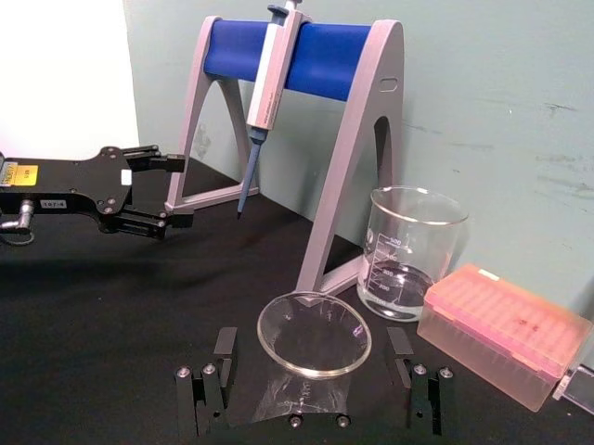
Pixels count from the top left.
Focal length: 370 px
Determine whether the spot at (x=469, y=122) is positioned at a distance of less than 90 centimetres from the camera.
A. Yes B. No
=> A. Yes
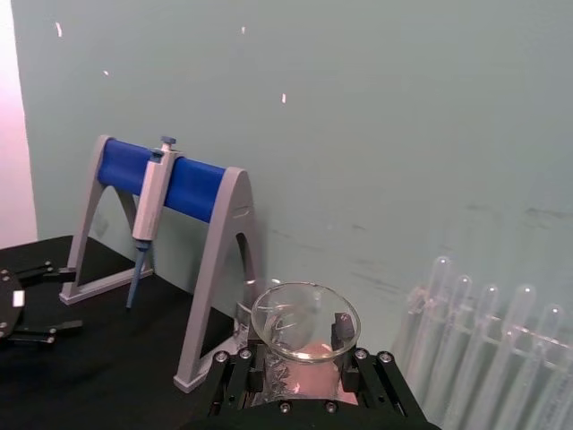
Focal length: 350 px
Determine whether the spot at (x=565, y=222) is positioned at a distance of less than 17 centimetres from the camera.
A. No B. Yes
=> A. No
